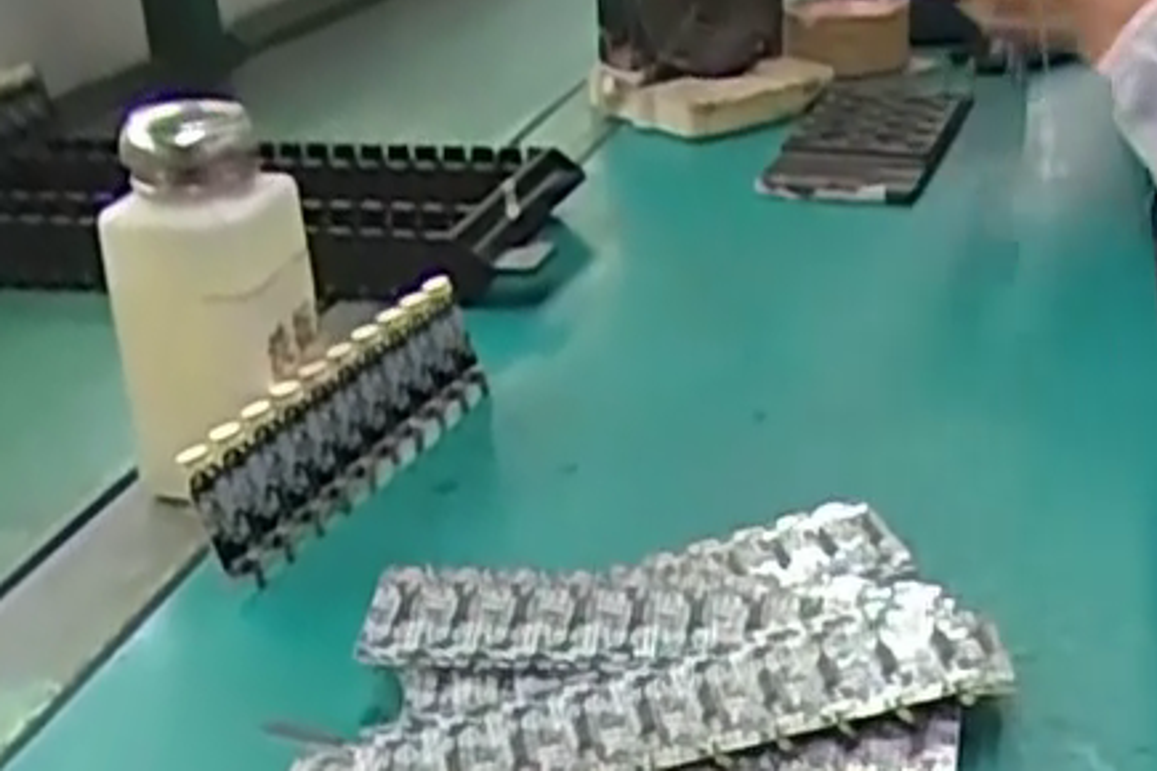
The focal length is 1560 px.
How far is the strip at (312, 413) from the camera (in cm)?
52.7
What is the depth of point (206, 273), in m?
0.49
